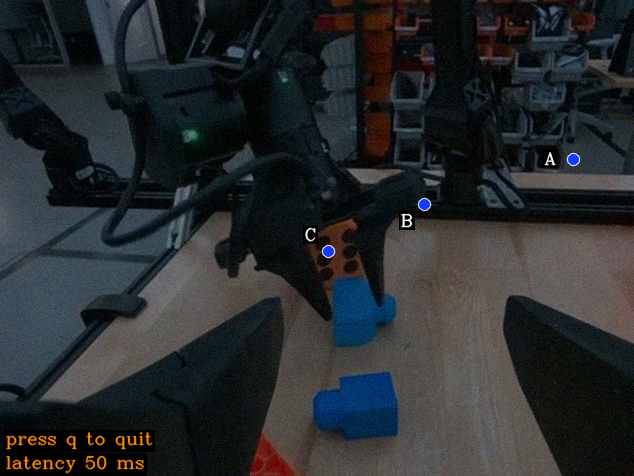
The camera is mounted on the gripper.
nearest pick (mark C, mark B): Mark C.
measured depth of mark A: 266 centimetres.
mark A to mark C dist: 288 centimetres.
